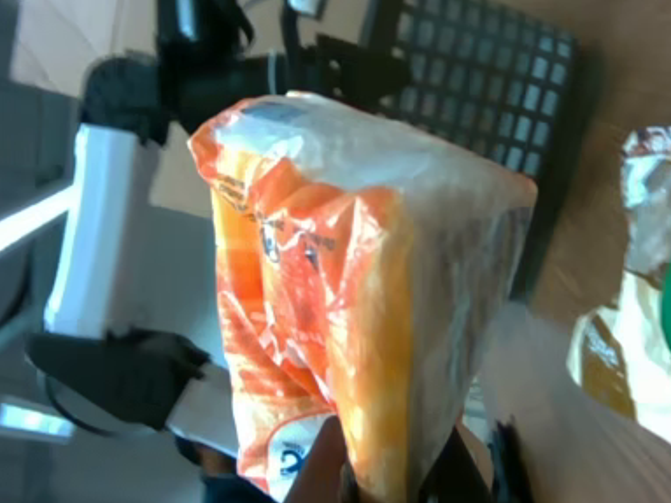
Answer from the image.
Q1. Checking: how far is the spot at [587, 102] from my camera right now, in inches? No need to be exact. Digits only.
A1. 25

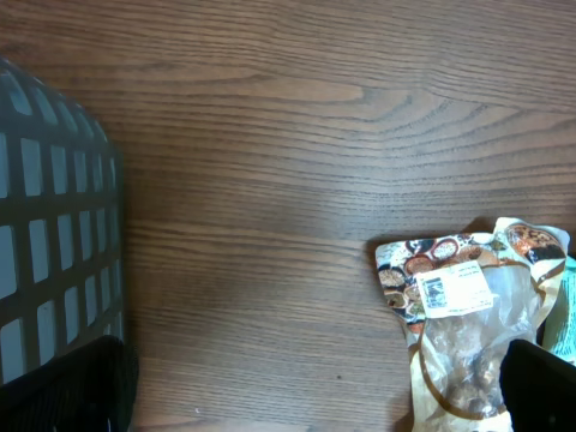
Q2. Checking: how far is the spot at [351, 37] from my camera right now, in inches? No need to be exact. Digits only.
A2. 12

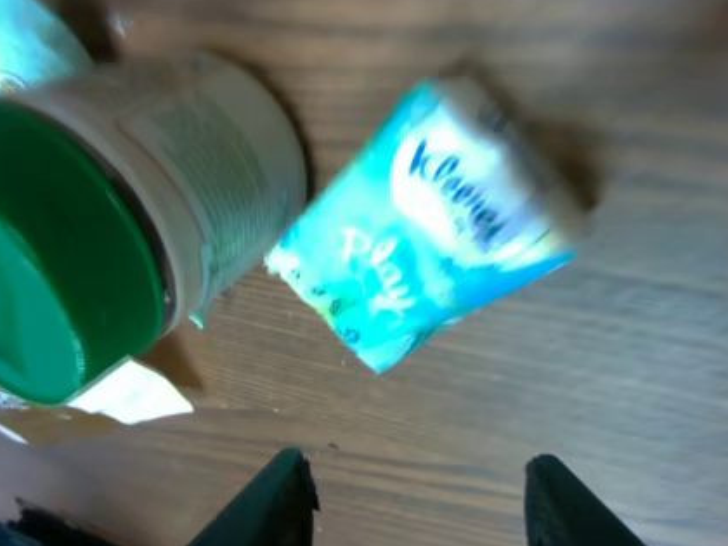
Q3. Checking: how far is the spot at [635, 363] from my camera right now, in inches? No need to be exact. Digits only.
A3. 6

